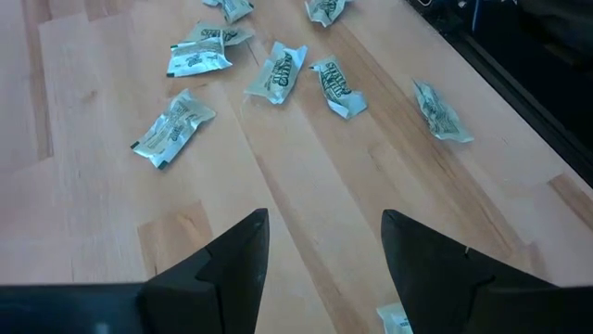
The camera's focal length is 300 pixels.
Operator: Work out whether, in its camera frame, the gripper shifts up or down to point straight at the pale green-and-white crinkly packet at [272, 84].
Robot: Up
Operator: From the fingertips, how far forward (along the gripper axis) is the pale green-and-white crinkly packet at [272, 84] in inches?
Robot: 5.5 in
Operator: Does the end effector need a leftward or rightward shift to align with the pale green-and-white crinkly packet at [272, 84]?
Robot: Left
